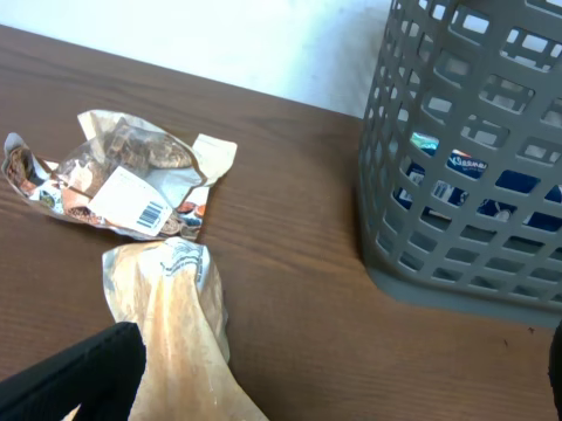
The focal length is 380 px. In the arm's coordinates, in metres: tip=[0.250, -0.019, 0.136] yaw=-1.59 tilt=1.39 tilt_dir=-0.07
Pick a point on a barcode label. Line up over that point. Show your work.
Barcode label: pixel (127, 202)
Where the gripper would land: below the image
Offset right in the image ~ -0.115 m
Offset up in the image ~ 0.165 m
Image right, in the arm's axes = (cos(yaw), sin(yaw)) = (cos(-1.59), sin(-1.59)) = (-0.019, -1.000)
Image up, in the arm's axes = (-sin(yaw), cos(yaw)) = (1.000, -0.019)
Move = offset right * image right + offset up * image up = -0.115 * (-0.019, -1.000) + 0.165 * (1.000, -0.019) = (0.167, 0.112) m
New position = tip + move = (0.250, -0.019) + (0.167, 0.112) = (0.417, 0.093) m
Distance to move = sqrt(0.167**2 + 0.112**2) = 0.201 m
Lined up to begin with (within 0.02 m)? 0.201 >= 0.02, so no
